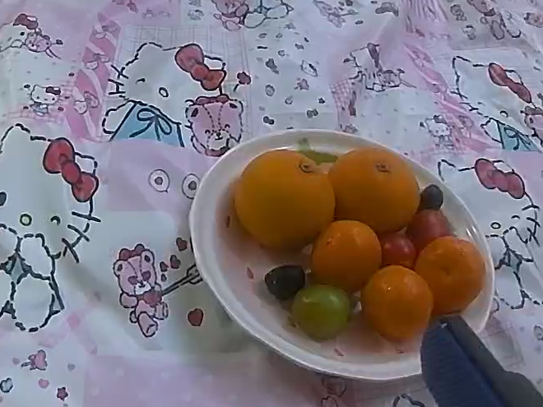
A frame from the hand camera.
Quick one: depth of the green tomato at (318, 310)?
About 26.4 cm.
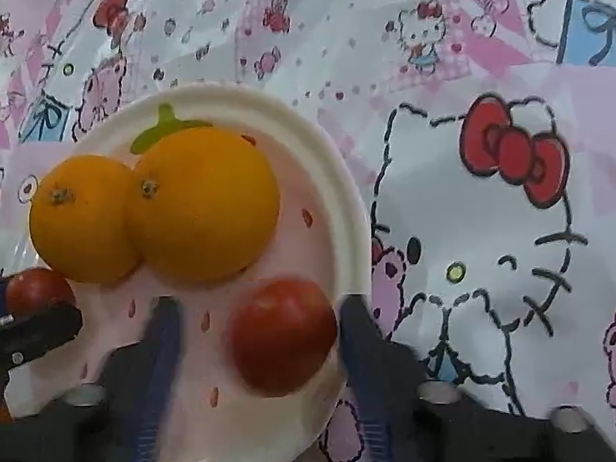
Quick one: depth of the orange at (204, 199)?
About 16.1 cm.
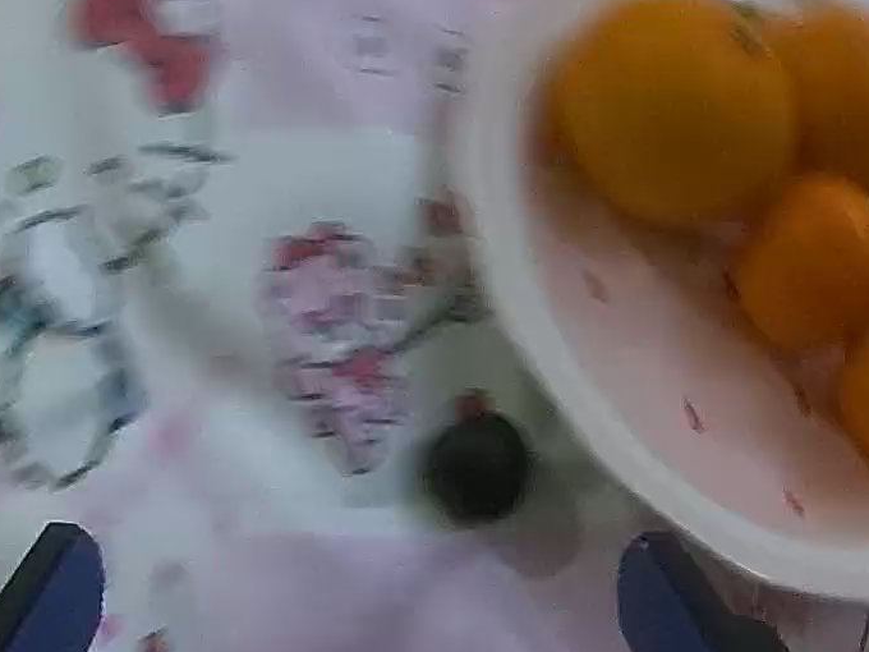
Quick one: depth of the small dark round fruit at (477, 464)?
About 16.1 cm.
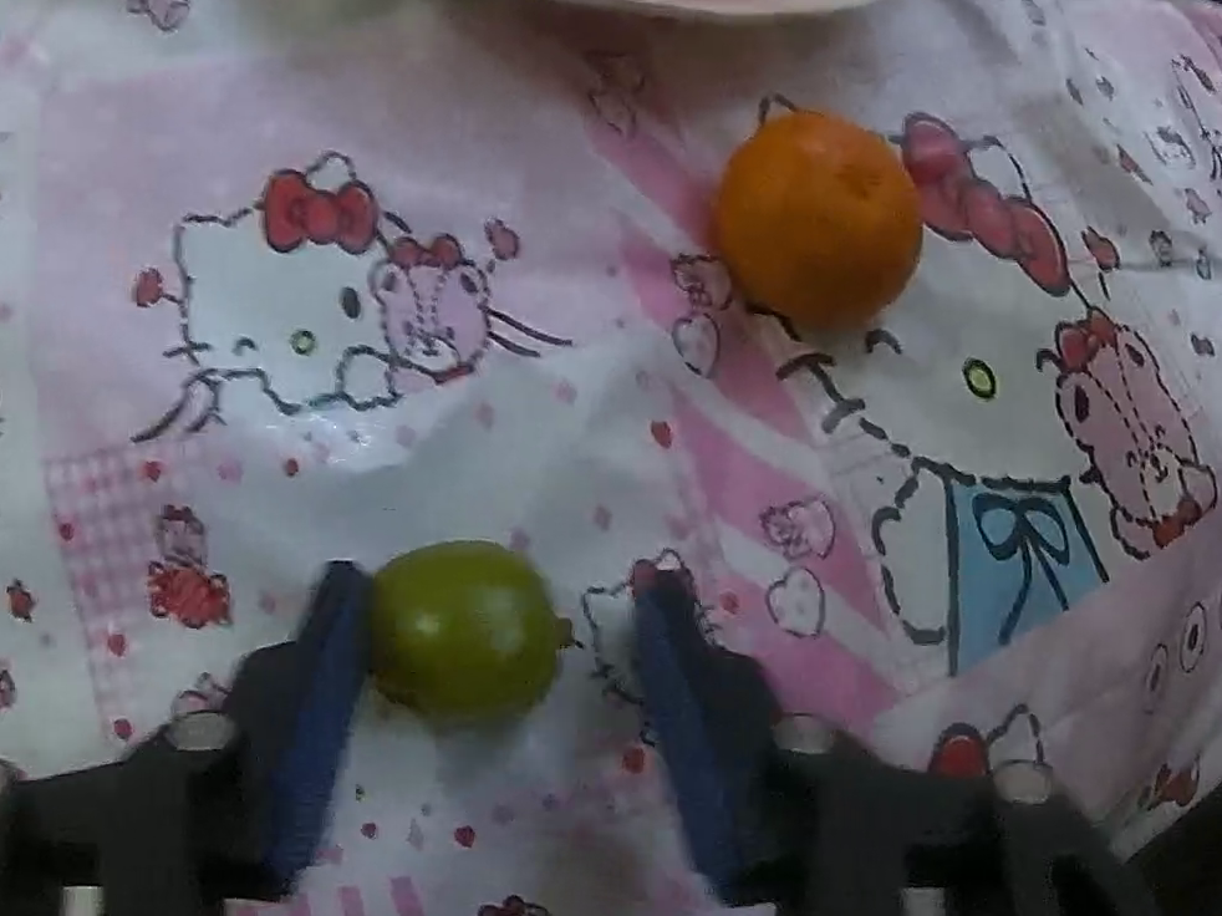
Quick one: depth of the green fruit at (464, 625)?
About 10.7 cm.
